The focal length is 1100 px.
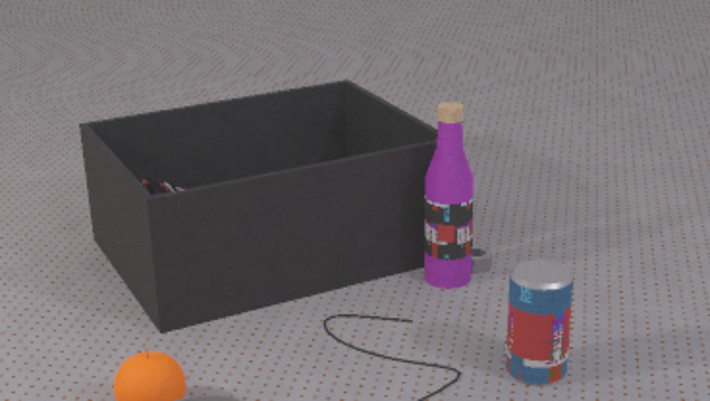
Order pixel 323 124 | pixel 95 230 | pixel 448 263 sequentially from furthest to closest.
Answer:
pixel 323 124 > pixel 95 230 > pixel 448 263

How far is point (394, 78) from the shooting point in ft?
7.313

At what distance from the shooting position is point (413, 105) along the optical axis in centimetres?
206.6

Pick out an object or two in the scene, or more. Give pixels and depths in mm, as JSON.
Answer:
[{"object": "can", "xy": [539, 322], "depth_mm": 1137}, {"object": "bottle", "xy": [448, 205], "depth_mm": 1337}]

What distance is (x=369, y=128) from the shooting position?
158.3cm

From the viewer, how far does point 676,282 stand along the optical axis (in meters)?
1.385

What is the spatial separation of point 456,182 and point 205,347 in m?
0.356

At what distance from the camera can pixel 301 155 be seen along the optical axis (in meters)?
1.634

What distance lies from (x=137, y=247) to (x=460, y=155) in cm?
40.0

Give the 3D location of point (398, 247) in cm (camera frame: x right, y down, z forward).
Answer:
(5.5, 6.0, 140.8)

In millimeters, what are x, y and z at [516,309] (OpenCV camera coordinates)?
(168, 114, 1148)

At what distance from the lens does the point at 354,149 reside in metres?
1.644

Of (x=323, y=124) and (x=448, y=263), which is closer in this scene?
(x=448, y=263)

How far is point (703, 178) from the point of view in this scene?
1.704m

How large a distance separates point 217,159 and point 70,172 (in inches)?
13.08

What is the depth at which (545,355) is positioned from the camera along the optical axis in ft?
3.780

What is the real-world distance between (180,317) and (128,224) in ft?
0.433
